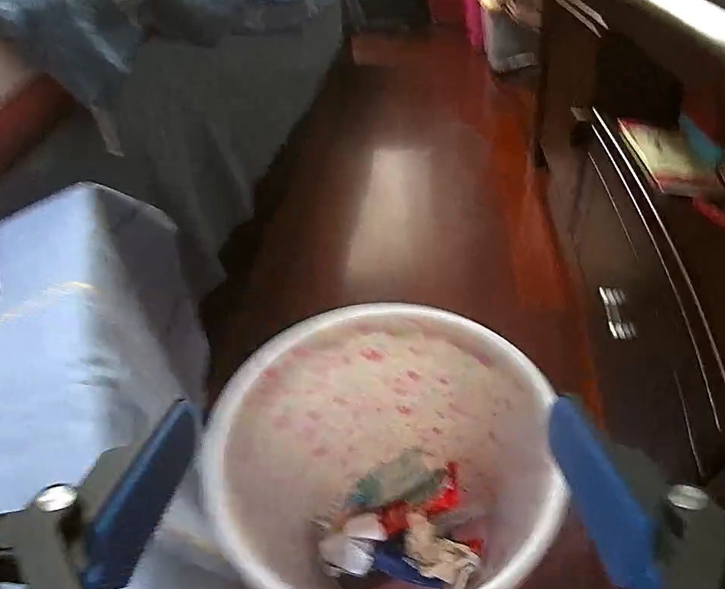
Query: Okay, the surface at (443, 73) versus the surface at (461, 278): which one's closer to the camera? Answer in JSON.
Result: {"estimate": "surface at (461, 278)"}
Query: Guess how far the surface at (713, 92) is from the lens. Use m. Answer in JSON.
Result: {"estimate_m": 0.313}
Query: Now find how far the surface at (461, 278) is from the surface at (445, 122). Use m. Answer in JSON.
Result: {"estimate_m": 0.737}
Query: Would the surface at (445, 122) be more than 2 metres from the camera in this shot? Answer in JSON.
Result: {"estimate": false}
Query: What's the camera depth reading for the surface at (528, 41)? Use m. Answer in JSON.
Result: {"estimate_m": 1.544}
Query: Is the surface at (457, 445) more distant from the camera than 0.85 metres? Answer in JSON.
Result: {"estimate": false}
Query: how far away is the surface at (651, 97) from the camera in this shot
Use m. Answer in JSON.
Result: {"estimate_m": 0.616}
